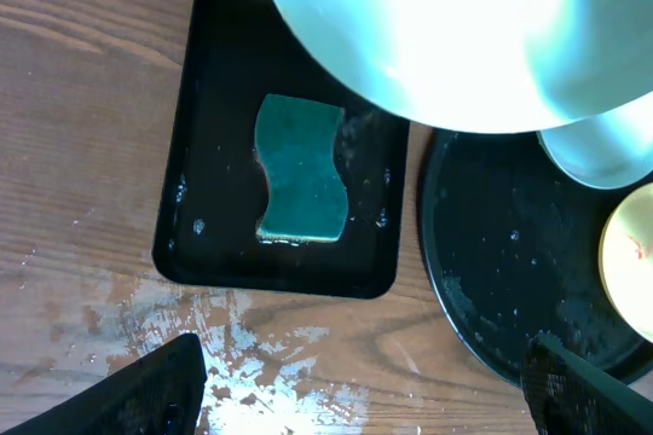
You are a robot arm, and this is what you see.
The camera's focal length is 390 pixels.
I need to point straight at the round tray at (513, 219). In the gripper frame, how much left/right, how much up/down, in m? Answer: To center the round tray at (513, 219) on the tool axis, the gripper moves 0.151 metres to the right and 0.106 metres down.
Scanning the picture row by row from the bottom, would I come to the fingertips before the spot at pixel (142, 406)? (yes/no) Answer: No.
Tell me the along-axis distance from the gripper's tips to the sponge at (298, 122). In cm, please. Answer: Approx. 26.0 centimetres.
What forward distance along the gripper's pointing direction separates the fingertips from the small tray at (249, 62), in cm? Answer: The small tray at (249, 62) is 29.3 centimetres ahead.
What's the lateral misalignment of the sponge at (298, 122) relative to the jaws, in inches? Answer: That's 2.2 inches to the left.
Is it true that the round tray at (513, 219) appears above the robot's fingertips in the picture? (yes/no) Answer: Yes.
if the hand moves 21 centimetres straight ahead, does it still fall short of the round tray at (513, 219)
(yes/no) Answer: yes
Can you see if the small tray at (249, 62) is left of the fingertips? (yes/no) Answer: yes
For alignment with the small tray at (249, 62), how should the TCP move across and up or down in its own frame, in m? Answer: Go 0.100 metres to the left and 0.044 metres up.
